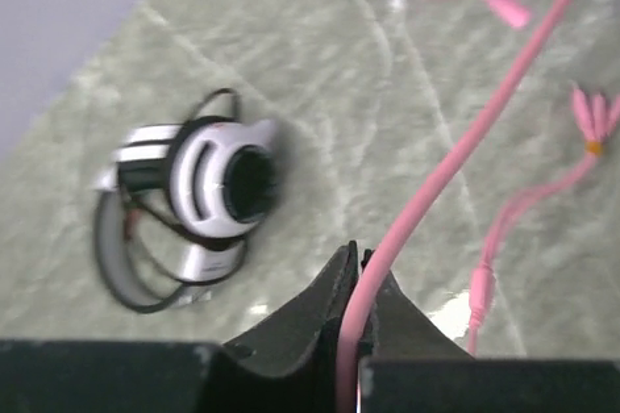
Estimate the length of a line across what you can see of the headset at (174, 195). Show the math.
Actual size ≈ 13.3 cm
Endpoints: (112, 158), (247, 240)
Apparent size = √((247 - 112)² + (240 - 158)²) = 158 px
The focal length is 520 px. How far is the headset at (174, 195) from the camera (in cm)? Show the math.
Depth = focal length · actual size / apparent size = 520 · 13.3 / 158 = 43.8 cm
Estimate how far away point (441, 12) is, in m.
0.450
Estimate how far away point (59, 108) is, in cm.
62.7
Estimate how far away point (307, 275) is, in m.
0.450
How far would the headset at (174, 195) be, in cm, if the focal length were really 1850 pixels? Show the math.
Depth = focal length · actual size / apparent size = 1850 · 13.3 / 158 = 155.7 cm
